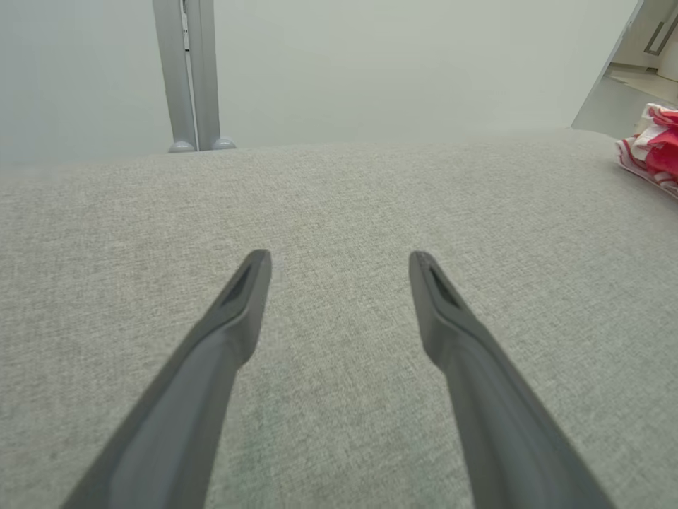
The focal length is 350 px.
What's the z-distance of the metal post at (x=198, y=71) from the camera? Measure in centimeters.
49.2

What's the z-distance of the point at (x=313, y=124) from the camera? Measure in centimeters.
62.4

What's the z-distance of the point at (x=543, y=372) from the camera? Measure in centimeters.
15.6

